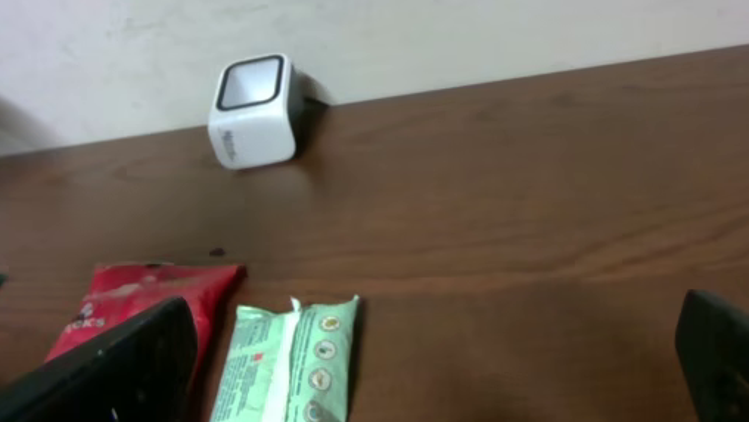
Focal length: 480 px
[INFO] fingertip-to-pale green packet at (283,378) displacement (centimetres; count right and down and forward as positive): [-7.8, +13.9, +11.1]
